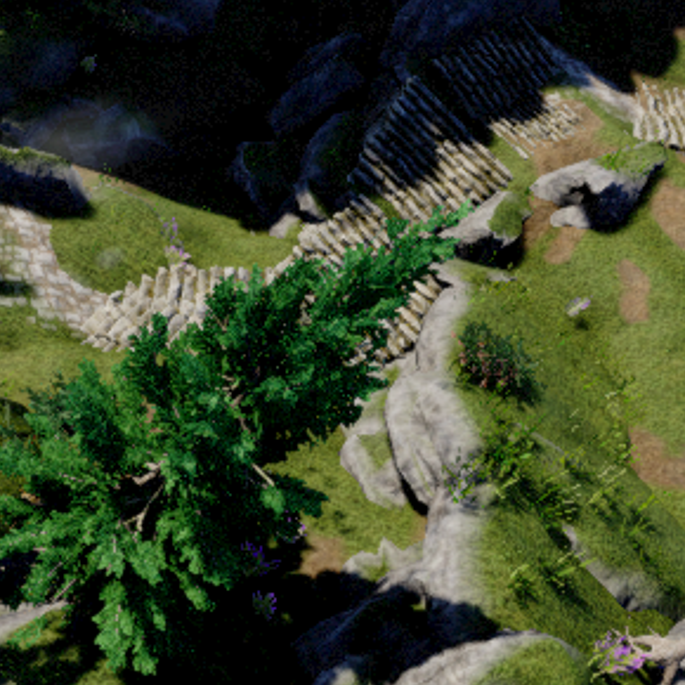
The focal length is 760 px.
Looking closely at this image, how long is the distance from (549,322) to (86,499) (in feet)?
45.0

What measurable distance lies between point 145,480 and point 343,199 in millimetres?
12628

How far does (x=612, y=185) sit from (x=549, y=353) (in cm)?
538

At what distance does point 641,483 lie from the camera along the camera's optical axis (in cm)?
1701

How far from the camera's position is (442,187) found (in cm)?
2224

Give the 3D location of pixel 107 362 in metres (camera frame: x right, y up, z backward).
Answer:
(-4.80, -0.45, -14.82)

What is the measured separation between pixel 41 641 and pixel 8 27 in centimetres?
1714

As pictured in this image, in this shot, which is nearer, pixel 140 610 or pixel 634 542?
pixel 140 610

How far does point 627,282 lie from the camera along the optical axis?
21.0m

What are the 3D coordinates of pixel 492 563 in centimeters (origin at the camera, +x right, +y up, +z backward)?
(213, -330, -1117)

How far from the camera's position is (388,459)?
14.7m

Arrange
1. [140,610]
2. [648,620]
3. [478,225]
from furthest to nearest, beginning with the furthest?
[478,225] > [648,620] > [140,610]

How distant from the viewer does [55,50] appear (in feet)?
70.6

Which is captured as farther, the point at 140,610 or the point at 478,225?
the point at 478,225

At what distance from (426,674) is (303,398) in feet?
15.3

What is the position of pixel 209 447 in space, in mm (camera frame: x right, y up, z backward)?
(-1503, -1191, -8145)

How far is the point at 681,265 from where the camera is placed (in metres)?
21.6

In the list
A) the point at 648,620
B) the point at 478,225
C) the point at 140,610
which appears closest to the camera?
the point at 140,610

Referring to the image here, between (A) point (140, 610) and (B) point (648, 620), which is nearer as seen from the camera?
(A) point (140, 610)

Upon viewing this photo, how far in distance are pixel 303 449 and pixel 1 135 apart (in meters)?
13.0

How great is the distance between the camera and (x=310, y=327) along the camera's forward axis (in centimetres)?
784

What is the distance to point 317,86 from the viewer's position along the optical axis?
83.4ft

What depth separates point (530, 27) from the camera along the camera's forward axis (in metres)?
26.0
